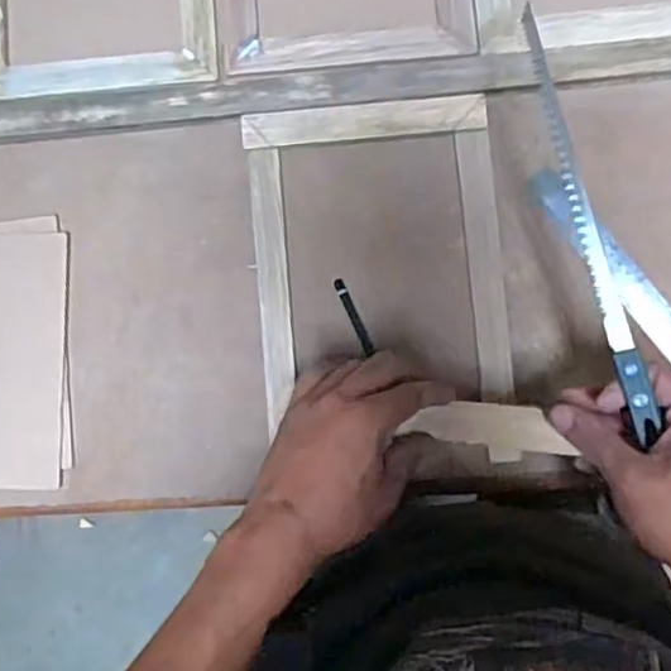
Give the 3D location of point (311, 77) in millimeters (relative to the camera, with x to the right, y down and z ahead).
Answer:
(-20, -210, 620)

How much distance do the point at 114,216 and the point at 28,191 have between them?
7.6 centimetres

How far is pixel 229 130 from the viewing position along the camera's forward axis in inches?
24.56

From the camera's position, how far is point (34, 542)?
1353 millimetres

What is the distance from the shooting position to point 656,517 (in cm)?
44.9

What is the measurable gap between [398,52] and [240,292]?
9.17 inches

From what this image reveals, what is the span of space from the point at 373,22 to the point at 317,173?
0.137 metres

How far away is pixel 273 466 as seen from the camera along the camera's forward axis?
0.468 metres

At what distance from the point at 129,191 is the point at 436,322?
10.89 inches

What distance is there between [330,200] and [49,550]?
3.357ft

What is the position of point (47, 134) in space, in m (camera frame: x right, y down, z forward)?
(-0.240, -0.167, 0.627)

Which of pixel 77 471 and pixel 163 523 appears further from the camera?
pixel 163 523

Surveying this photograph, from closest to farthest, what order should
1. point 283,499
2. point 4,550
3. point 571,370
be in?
point 283,499
point 571,370
point 4,550

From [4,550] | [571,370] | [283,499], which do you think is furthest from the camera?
[4,550]

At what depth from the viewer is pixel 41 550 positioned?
1.356 m

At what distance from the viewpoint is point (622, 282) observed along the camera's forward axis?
61.3cm

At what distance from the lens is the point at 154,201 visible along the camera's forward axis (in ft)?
2.071

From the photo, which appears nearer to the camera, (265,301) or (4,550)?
(265,301)

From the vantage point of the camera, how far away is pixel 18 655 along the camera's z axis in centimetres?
137.0

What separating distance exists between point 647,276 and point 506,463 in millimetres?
189

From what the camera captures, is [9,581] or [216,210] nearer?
[216,210]

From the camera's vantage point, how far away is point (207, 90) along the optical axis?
24.64 inches

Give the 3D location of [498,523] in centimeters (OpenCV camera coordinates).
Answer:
(12.4, 14.4, 58.7)
